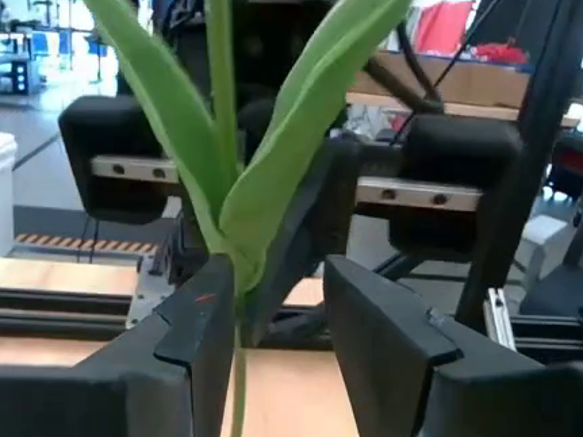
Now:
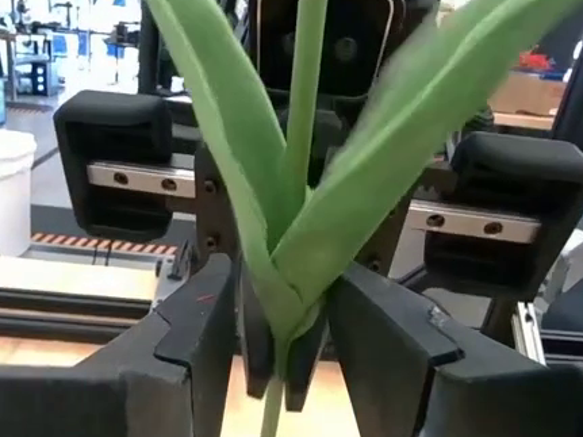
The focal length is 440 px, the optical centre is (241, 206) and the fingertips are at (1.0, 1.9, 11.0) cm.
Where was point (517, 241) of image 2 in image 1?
[462, 210]
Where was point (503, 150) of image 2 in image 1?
[439, 131]
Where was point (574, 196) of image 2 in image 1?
[504, 169]
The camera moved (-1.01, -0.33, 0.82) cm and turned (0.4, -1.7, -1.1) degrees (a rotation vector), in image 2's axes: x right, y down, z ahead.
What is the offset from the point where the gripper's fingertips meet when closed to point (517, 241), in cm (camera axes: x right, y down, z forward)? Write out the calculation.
Match in image 1: (462, 210)
Lens distortion: small
With the camera's turn undone = (462, 210) rotated by (-0.4, 1.7, 1.1) degrees = (478, 218)
Disparity in x = 478 - 517 = -39 px
Pixels from centre = 478 - 241 = 237 px
Depth = (focal length * move right - pixels from centre * move ahead) / disparity = (440 * (-1.01) - 237 * 0.82) / (-39) = (-444.4 - 194.34) / (-39) = -638.74 / (-39) = 16.4 cm
Right of the camera = (x - centre x) * depth / focal length = (517 - 241) * 16.4 / 440 = 10.3 cm
Down from the camera = (y - centre y) * depth / focal length = (241 - 206) * 16.4 / 440 = 1.3 cm
Offset = (right, down, depth) - fingertips = (10.3, 1.3, 16.4) - (1.0, 1.9, 11.0) = (9.3, -0.6, 5.4) cm
Between the fingers? no
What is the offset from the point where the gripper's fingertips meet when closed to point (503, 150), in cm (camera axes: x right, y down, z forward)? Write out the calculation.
Match in image 1: (439, 131)
Lens distortion: small
With the camera's turn undone = (439, 131) rotated by (-0.4, 1.7, 1.1) degrees = (456, 137)
Disparity in x = 456 - 503 = -47 px
Pixels from centre = 456 - 241 = 215 px
Depth = (focal length * move right - pixels from centre * move ahead) / disparity = (440 * (-1.01) - 215 * 0.82) / (-47) = (-444.4 - 176.3) / (-47) = -620.7 / (-47) = 13.2 cm
Right of the camera = (x - centre x) * depth / focal length = (503 - 241) * 13.2 / 440 = 7.9 cm
Down from the camera = (y - centre y) * depth / focal length = (150 - 206) * 13.2 / 440 = -1.7 cm
Offset = (right, down, depth) - fingertips = (7.9, -1.7, 13.2) - (1.0, 1.9, 11.0) = (6.9, -3.6, 2.2) cm
Between the fingers? no
